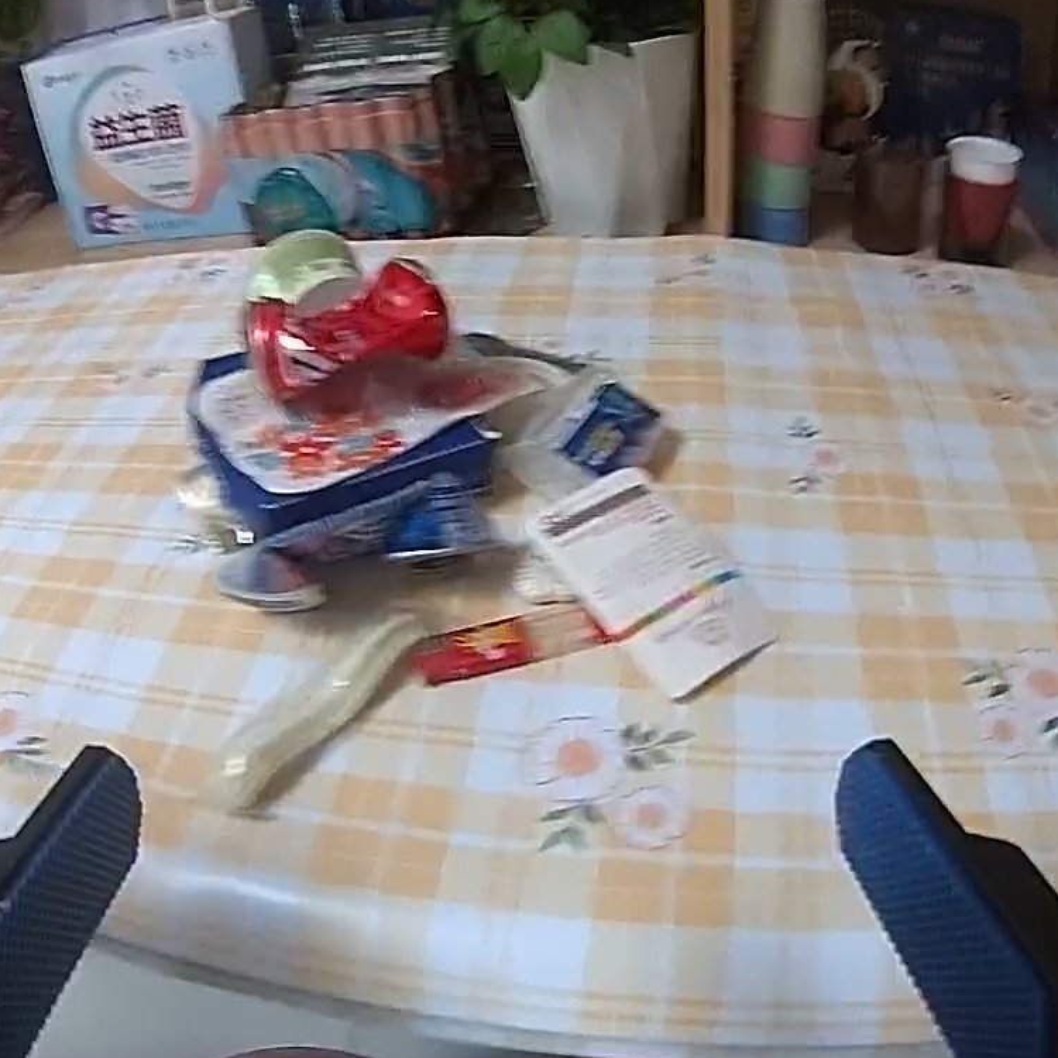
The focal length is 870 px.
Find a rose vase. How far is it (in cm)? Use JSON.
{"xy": [601, 129], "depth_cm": 65.3}
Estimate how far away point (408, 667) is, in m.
0.371
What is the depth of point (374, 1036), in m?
0.677
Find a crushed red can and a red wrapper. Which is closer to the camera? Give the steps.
Crushed red can: at (350, 332), depth ≈ 41.2 cm
Red wrapper: at (476, 651), depth ≈ 36.4 cm
Compare the depths: 36.4 < 41.2
Closer to the camera: red wrapper
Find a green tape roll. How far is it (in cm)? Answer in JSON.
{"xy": [302, 264], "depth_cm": 52.5}
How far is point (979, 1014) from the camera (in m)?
0.069
